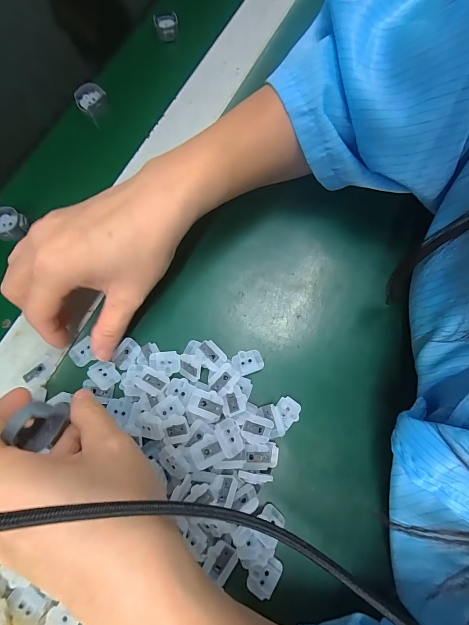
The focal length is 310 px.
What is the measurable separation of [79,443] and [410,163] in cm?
25.1

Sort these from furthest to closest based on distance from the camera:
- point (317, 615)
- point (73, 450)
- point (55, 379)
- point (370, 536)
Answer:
1. point (55, 379)
2. point (370, 536)
3. point (317, 615)
4. point (73, 450)

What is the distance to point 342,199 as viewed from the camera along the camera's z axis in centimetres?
25.5

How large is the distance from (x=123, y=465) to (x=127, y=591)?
4.6 centimetres

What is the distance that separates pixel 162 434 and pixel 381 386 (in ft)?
0.524

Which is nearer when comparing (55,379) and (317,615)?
(317,615)

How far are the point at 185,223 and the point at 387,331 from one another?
166 mm

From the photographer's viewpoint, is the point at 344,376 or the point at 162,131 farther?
the point at 162,131

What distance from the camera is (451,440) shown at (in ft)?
0.441

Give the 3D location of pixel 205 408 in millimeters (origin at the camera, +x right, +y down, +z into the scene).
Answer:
(-19, 62, 198)

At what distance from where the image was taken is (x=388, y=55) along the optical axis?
191 millimetres

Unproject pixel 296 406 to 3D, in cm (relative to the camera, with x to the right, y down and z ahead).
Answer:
(4.3, 6.5, 21.4)

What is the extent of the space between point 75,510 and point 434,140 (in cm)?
25.5

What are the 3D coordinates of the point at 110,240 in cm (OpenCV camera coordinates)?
(-6.9, -4.0, 17.2)

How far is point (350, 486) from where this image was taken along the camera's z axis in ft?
0.685

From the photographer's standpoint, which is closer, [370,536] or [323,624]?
[323,624]

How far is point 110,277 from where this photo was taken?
181 millimetres

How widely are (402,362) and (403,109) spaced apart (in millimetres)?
165

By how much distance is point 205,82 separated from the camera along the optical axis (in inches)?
11.86

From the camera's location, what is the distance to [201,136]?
0.655ft

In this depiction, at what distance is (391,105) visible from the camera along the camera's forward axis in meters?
0.187

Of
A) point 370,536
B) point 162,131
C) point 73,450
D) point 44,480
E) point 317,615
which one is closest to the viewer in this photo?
point 44,480

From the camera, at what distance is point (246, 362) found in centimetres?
22.2
